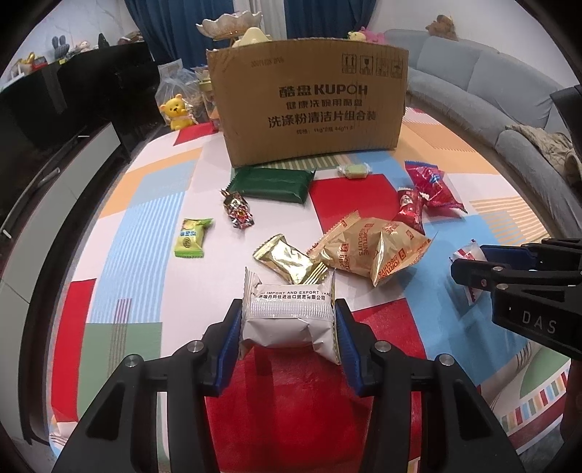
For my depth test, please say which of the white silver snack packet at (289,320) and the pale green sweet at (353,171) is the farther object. the pale green sweet
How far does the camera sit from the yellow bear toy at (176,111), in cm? 37.8 cm
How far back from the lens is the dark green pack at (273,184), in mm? 226 mm
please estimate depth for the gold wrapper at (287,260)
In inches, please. 6.5 in
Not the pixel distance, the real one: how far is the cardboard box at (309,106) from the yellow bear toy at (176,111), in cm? 34.6 cm
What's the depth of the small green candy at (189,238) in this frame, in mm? 188 mm
